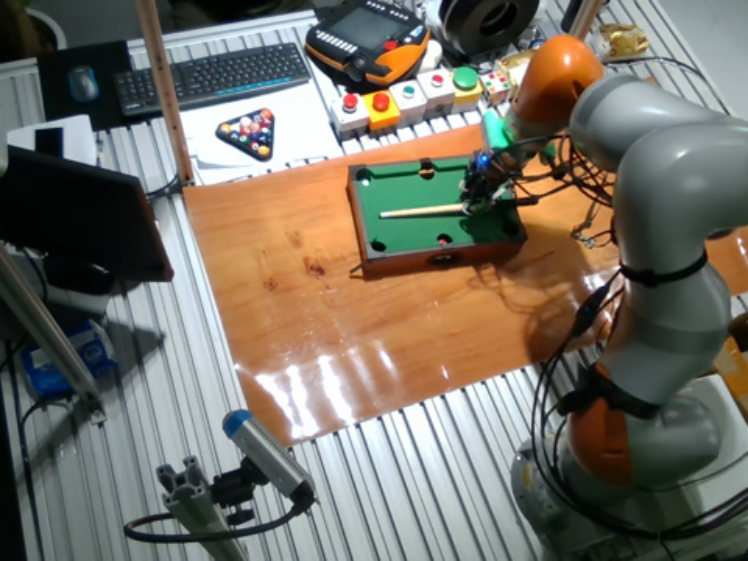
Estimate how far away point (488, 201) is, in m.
1.39
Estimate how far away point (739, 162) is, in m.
0.80
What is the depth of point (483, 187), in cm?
140.8
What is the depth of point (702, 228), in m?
0.83
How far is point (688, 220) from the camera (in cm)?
81.8
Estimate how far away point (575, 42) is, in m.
1.13
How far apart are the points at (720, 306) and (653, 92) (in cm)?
30.3
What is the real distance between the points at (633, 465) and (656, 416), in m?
0.07
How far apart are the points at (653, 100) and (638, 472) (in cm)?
50.3
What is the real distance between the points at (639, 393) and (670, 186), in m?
0.28
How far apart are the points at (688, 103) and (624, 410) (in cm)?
41.6
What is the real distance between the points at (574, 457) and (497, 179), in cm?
58.4
